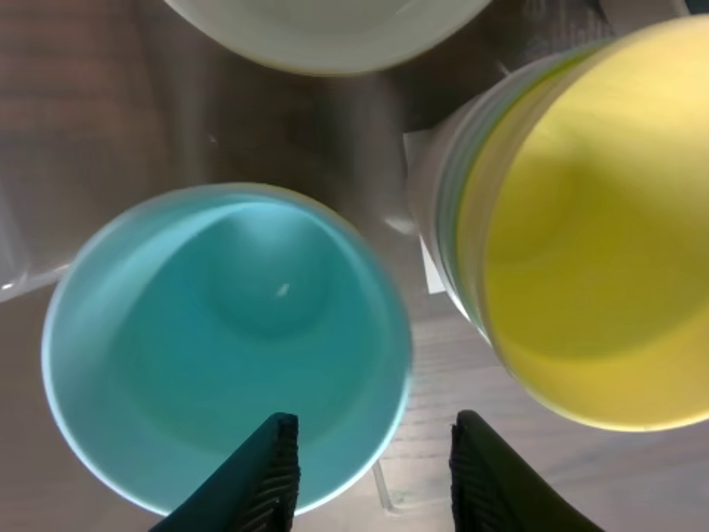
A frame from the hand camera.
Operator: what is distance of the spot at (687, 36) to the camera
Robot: Approximately 3.1 inches.
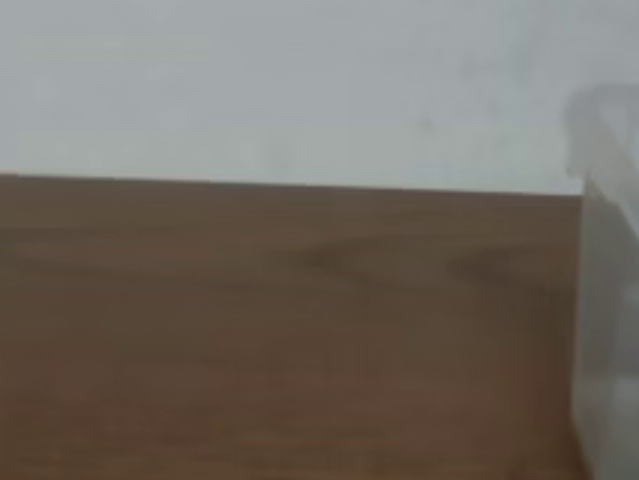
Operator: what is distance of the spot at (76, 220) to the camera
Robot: Approximately 22.8 inches.
